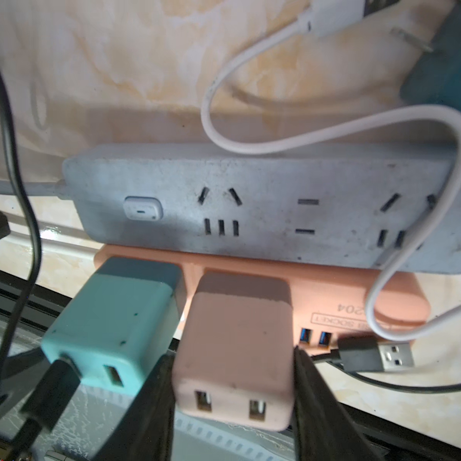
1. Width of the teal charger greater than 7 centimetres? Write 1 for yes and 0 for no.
0
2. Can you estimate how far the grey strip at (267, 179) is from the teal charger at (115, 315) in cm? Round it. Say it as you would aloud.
eight centimetres
